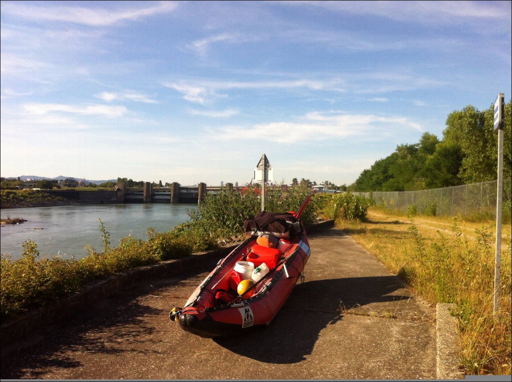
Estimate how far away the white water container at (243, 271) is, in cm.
598.8
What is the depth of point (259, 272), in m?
5.992
